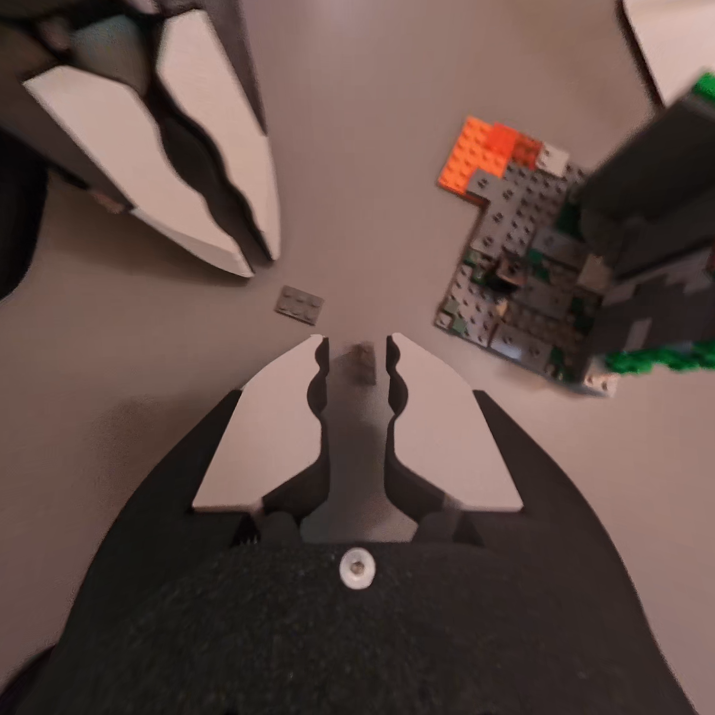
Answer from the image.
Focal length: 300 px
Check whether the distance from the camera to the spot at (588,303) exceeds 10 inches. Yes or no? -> No
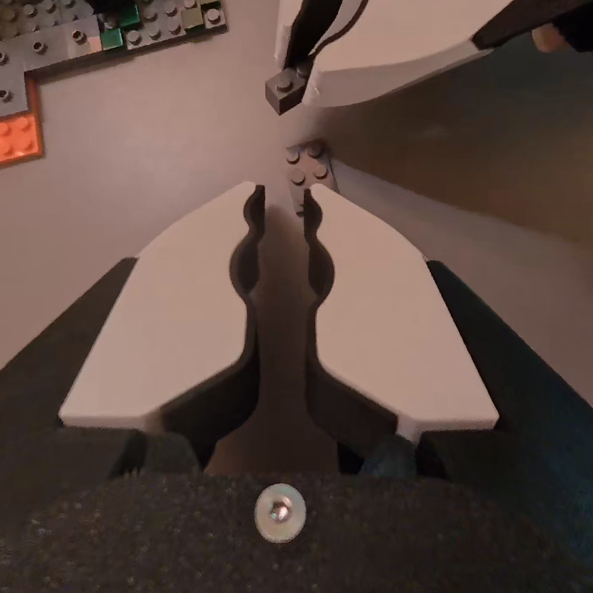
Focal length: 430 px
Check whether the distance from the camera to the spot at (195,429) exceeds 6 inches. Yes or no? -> No
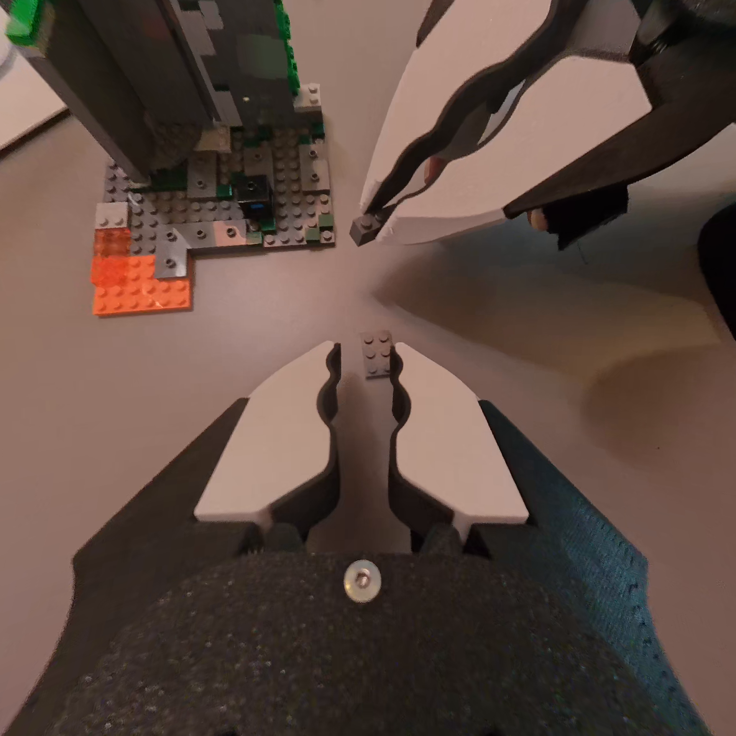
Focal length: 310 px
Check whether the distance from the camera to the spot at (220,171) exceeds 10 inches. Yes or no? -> No
